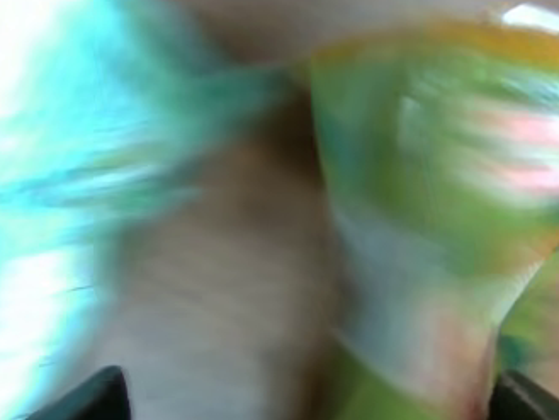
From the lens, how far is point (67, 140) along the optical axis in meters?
0.125

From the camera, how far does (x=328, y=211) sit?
13.9cm

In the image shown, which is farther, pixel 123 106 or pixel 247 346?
pixel 247 346

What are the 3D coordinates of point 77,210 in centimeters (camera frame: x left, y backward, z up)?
(4.6, -12.9, 0.0)

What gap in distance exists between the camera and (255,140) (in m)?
0.135

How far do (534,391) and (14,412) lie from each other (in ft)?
0.399

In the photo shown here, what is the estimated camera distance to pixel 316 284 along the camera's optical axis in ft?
0.468

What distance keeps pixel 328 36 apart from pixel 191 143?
42 millimetres

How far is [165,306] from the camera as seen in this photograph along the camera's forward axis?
0.144 metres

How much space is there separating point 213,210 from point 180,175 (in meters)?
0.012

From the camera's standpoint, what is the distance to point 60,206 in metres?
0.128

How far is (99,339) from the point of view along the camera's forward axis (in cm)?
14.5

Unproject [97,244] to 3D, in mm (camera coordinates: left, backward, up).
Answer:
(44, -135, -8)

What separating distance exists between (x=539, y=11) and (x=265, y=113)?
0.233 feet

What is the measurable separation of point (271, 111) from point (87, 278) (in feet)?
0.199

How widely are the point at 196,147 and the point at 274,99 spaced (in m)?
0.022

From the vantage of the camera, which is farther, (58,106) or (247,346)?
(247,346)

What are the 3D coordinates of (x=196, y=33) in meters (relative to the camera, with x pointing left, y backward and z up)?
(0.019, -0.130, 0.042)

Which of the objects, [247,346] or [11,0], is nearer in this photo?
[11,0]

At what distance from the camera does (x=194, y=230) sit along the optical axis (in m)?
0.140

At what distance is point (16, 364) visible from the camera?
13.9 cm
